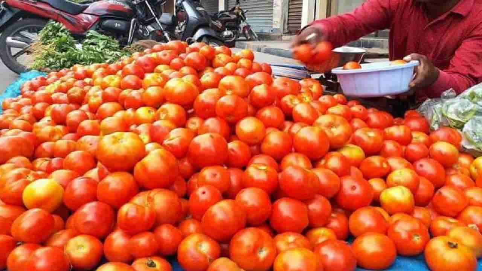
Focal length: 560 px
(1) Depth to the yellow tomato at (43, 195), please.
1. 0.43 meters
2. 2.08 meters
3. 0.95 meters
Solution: 3. 0.95 meters
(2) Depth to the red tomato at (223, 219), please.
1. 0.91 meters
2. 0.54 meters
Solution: 1. 0.91 meters
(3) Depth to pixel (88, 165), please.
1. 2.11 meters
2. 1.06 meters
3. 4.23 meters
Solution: 2. 1.06 meters
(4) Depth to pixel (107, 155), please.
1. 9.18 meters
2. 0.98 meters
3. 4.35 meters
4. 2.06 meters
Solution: 2. 0.98 meters
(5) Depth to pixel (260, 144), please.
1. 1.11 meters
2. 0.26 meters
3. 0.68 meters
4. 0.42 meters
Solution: 1. 1.11 meters
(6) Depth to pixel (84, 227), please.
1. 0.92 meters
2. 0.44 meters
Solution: 1. 0.92 meters
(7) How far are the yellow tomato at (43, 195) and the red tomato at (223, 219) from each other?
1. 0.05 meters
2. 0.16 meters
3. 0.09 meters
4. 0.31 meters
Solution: 4. 0.31 meters
